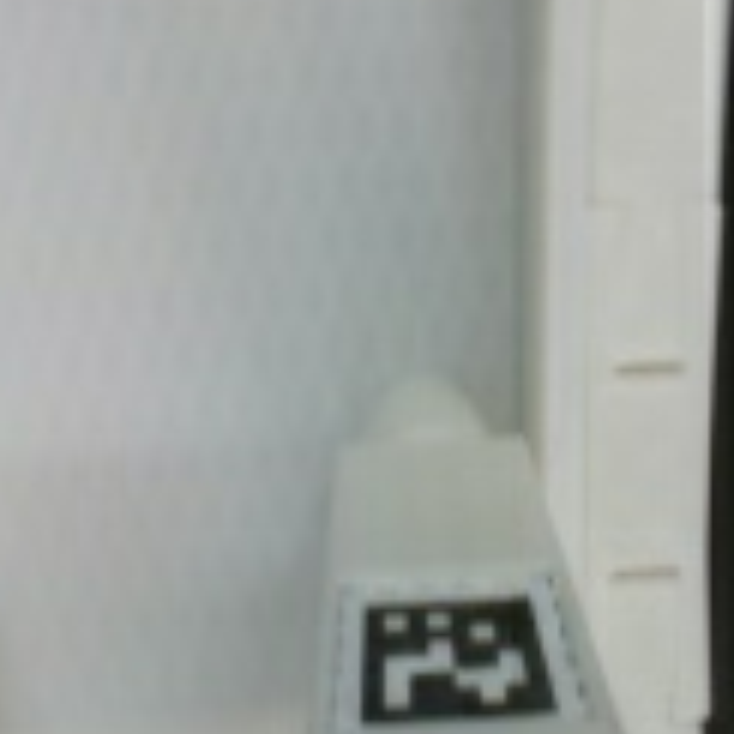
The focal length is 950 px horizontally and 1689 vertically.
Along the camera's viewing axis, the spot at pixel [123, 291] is 18.0cm out.
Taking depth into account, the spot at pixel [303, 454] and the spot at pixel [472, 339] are 3.5cm apart.
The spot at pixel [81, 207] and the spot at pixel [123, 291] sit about 1.1cm from each other.
